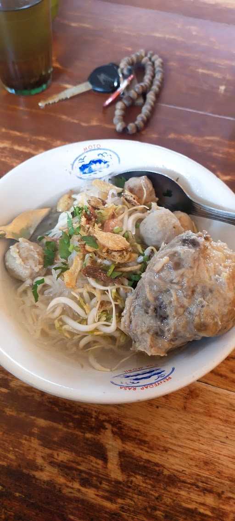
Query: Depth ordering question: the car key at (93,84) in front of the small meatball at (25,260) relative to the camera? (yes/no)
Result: no
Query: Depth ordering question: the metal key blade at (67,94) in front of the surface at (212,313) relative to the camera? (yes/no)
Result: no
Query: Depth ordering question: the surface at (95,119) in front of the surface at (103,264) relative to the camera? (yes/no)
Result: no
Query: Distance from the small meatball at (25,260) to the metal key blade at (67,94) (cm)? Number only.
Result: 20.6
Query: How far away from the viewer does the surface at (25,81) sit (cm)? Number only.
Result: 47.6
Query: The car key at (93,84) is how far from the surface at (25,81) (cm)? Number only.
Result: 6.2
